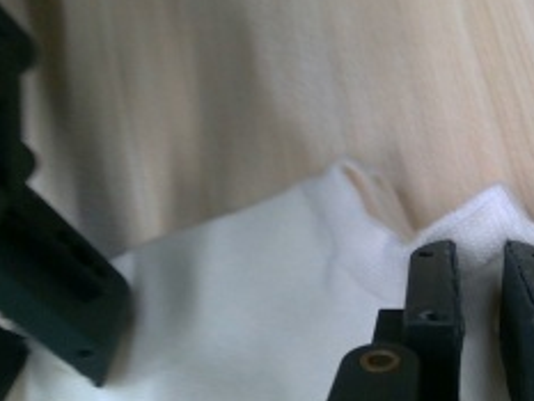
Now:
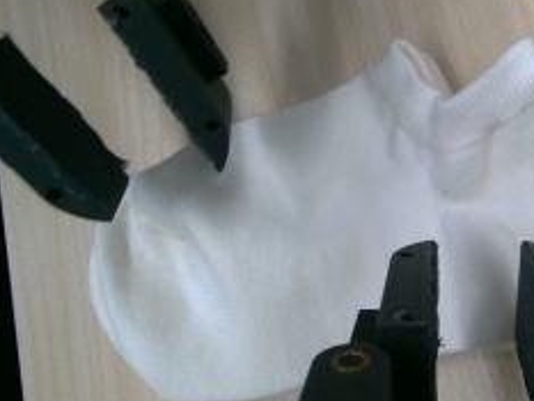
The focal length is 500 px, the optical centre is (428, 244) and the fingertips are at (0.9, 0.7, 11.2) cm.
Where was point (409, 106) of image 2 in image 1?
[351, 242]
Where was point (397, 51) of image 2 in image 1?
[339, 175]
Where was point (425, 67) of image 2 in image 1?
[375, 195]
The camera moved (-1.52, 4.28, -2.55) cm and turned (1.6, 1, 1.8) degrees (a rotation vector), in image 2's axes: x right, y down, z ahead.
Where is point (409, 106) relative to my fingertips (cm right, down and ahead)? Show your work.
Match in image 1: (351, 242)
Lens distortion: small
Corrected for the turn = (351, 242) rotated by (-1.6, -1, -1.8) degrees = (342, 259)
Disparity in y = 259 - 106 = 153 px
Pixels from centre = 259 - 244 = 15 px
Depth = (focal length × move down - pixels from centre × move ahead) / disparity = (500 × 4.28 - 15 × (-2.55)) / 153 = (2140 - (-38.25)) / 153 = 2178.25 / 153 = 14.2 cm
Right of the camera = (x - centre x) × depth / focal length = (409 - 428) × 14.2 / 500 = -0.5 cm
Down from the camera = (y - centre y) × depth / focal length = (106 - 244) × 14.2 / 500 = -3.9 cm
From the fingertips = (right, down, depth) - fingertips = (-0.5, -3.9, 14.2) - (0.9, 0.7, 11.2) = (-1.4, -4.6, 3.0) cm
Between the fingers? no
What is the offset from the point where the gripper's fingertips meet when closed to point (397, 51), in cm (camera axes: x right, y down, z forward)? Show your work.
Match in image 1: (339, 175)
Lens distortion: small
Corrected for the turn = (339, 175) rotated by (-1.6, -1, -1.8) degrees = (328, 192)
Disparity in y = 192 - 51 = 141 px
Pixels from centre = 192 - 244 = -52 px
Depth = (focal length × move down - pixels from centre × move ahead) / disparity = (500 × 4.28 - (-52) × (-2.55)) / 141 = (2140 - 132.6) / 141 = 2007.4 / 141 = 14.2 cm
Right of the camera = (x - centre x) × depth / focal length = (397 - 428) × 14.2 / 500 = -0.9 cm
Down from the camera = (y - centre y) × depth / focal length = (51 - 244) × 14.2 / 500 = -5.5 cm
From the fingertips = (right, down, depth) - fingertips = (-0.9, -5.5, 14.2) - (0.9, 0.7, 11.2) = (-1.8, -6.2, 3.0) cm
Between the fingers? no
